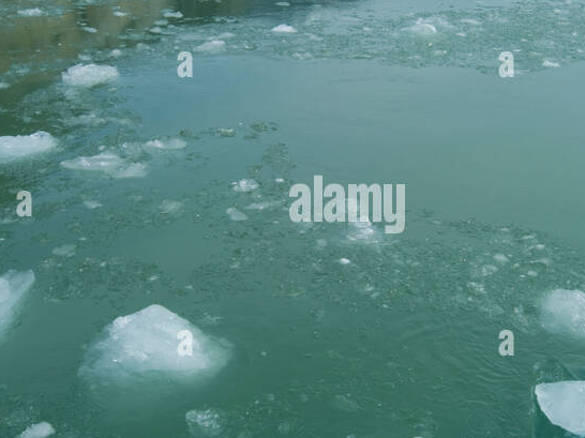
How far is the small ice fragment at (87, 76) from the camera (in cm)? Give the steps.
Edge pixels: (61, 78), (118, 73)
Real size ≈ 39.0 cm
Apparent size = √((118 − 61)² + (78 − 73)²) = 57 px
Focal length ≈ 700 px
Depth = focal length × real size ÷ apparent size = 700 × 39.0 ÷ 57 = 478.9 cm
